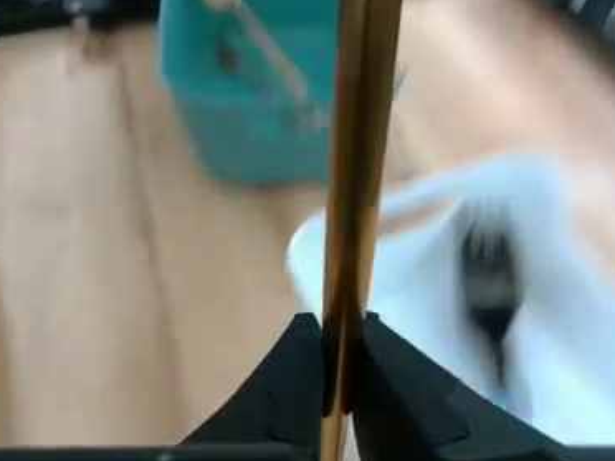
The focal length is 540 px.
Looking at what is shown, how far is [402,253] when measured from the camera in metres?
0.276

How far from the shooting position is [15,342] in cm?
28.0

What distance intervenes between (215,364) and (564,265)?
0.181m

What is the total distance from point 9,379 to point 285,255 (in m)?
0.163

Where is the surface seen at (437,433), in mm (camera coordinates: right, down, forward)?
(15, 24, 62)

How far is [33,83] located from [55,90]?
0.021 meters

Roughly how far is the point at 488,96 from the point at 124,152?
0.283 meters

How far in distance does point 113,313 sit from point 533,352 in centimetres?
22.9

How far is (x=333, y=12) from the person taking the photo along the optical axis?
0.455 m

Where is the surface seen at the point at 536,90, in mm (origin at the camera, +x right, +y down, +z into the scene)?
(185, -114, 441)

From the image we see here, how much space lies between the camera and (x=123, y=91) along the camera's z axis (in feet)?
1.381

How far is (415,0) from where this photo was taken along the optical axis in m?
0.528

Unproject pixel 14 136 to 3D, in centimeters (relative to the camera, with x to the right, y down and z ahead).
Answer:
(-21.4, -6.9, 38.4)

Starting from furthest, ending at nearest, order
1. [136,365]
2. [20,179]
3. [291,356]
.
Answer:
[20,179] → [136,365] → [291,356]

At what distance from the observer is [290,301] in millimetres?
304

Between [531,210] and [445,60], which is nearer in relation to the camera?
[531,210]

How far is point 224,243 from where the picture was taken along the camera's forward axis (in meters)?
0.329

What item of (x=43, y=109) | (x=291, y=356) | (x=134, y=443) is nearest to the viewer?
(x=291, y=356)

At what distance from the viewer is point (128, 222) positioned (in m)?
0.337

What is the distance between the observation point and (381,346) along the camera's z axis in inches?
3.51

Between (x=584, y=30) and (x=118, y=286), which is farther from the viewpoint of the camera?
(x=584, y=30)

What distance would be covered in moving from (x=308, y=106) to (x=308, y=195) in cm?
7.7
